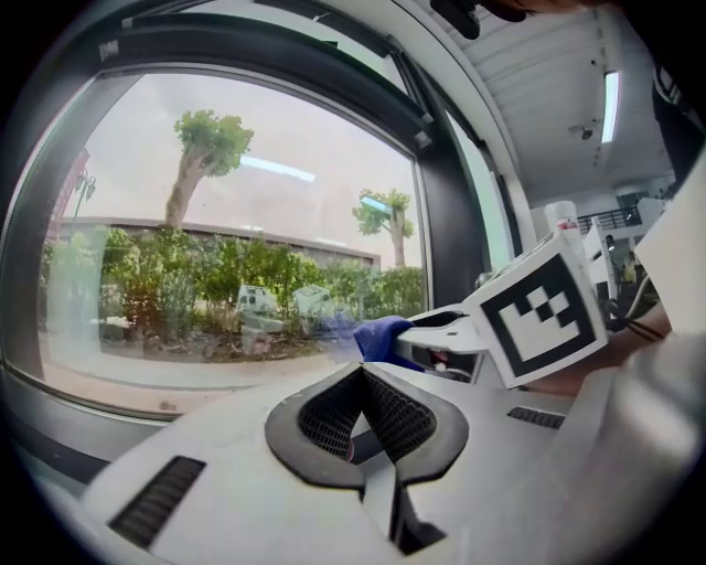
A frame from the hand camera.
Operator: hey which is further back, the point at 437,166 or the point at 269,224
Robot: point at 437,166
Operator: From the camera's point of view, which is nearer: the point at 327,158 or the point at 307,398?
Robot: point at 307,398
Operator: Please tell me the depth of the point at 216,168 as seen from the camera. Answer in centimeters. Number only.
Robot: 18.4
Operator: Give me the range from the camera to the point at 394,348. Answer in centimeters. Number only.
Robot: 16.3
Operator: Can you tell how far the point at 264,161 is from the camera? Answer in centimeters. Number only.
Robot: 22.3
